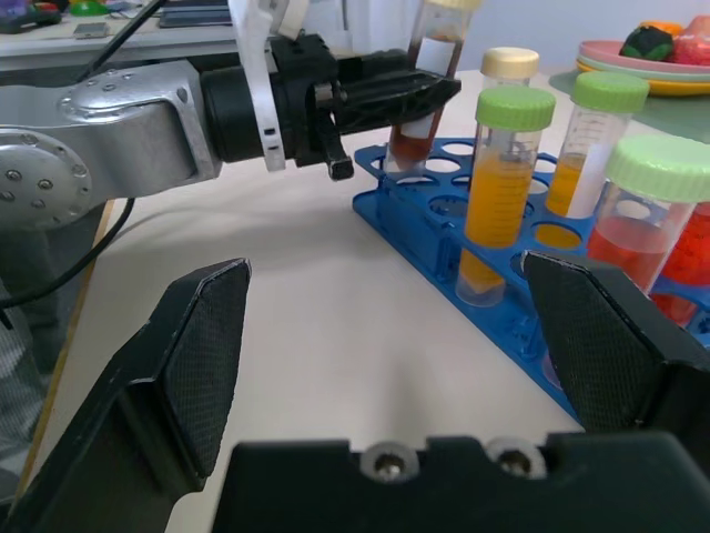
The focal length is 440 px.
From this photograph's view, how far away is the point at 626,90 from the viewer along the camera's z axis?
0.213 metres

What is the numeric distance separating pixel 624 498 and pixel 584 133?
22.9 cm

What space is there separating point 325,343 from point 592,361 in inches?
6.64

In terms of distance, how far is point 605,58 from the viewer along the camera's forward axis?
579 mm

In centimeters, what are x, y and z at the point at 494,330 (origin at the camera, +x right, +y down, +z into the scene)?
(7.5, 3.4, 23.0)

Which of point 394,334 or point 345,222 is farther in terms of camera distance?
point 345,222

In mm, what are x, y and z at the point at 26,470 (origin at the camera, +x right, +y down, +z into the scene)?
(-140, 88, 188)

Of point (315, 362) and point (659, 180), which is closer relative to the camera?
point (659, 180)

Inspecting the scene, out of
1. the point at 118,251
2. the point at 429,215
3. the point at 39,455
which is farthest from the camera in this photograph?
the point at 118,251

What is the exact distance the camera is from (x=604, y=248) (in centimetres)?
16.9

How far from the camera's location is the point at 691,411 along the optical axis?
60 millimetres

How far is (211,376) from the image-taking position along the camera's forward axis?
0.076 meters

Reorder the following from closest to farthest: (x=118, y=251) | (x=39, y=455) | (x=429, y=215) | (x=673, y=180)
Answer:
(x=673, y=180), (x=39, y=455), (x=429, y=215), (x=118, y=251)

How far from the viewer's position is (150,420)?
6.2 cm

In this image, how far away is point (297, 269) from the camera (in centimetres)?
28.6

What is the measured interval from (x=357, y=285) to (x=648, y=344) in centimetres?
21.2

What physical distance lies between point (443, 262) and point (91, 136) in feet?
0.629

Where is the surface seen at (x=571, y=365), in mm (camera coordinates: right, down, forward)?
(42, 19, 83)

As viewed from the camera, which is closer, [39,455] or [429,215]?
[39,455]

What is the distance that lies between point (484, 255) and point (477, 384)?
0.063m

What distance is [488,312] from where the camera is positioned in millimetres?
240

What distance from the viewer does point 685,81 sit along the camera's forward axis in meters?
0.537

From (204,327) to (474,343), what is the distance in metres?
0.185
